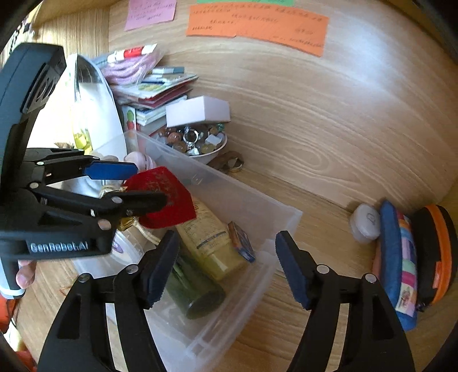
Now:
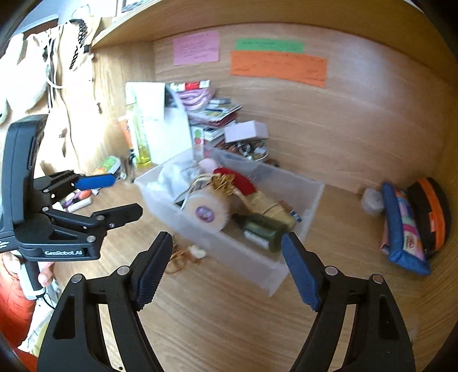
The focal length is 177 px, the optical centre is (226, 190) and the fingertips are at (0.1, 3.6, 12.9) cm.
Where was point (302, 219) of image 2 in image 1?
[258, 257]
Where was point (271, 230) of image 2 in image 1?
[193, 294]
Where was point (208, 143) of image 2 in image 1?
[142, 129]
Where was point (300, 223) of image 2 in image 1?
[254, 264]
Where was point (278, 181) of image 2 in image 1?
[228, 194]
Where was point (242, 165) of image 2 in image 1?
[181, 163]
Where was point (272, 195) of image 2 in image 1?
[221, 210]
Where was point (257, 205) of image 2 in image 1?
[191, 230]
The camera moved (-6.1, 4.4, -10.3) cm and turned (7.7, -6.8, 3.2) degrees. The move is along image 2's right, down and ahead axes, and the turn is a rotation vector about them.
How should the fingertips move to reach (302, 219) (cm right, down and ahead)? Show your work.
In image 1: (258, 257)
Lens distortion: small
Without the rotation = (258, 257) rotated by (-7.7, 6.8, -3.2) degrees = (288, 286)
Parallax in y = 286 - 219 = 67 px
Pixels from centre = 286 - 190 = 96 px
Depth = (focal length · move down - pixels from centre · move ahead) / parallax = (177 · 4.4 - 96 · (-10.3)) / 67 = (778.8 - (-988.8)) / 67 = 1767.6 / 67 = 26.4 cm
Right of the camera ≈ 12.3 cm
Down from the camera ≈ 4.6 cm
From the fingertips = (right, down, depth) - fingertips = (12.3, 4.6, 26.4) - (0.1, 3.6, 12.9) = (12.2, 1.0, 13.5) cm
Between the fingers? no
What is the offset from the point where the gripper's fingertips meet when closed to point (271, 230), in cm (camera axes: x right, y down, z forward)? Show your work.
In image 1: (193, 294)
Lens distortion: too large to triangulate
Estimated depth ≈ 20.9 cm
Right of the camera ≈ 5.6 cm
Down from the camera ≈ 4.9 cm
From the fingertips = (right, down, depth) - fingertips = (5.6, 4.9, 20.9) - (0.1, 3.6, 12.9) = (5.5, 1.3, 8.0) cm
Between the fingers? no
